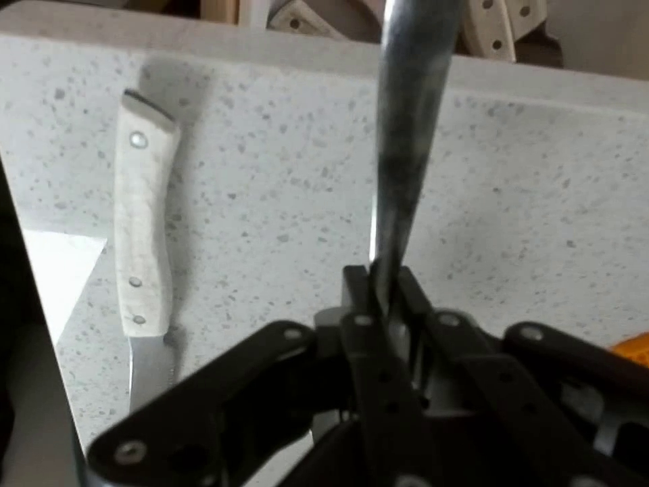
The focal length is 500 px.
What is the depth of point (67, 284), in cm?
23.0
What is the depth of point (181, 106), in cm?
17.2
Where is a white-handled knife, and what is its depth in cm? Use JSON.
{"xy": [141, 224], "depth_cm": 18.7}
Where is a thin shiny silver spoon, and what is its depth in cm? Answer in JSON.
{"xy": [415, 95], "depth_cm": 12.3}
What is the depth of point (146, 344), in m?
0.24
